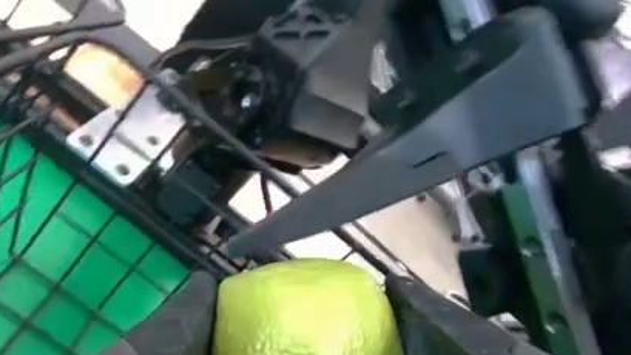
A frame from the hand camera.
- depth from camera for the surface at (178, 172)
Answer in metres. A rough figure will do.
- About 0.32 m
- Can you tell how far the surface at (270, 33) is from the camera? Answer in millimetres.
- About 285 mm
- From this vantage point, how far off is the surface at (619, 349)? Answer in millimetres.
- About 132 mm
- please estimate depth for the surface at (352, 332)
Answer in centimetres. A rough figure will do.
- About 9 cm
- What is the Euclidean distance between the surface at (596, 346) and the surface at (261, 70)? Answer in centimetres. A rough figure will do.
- About 21 cm
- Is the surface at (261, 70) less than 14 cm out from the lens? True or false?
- False
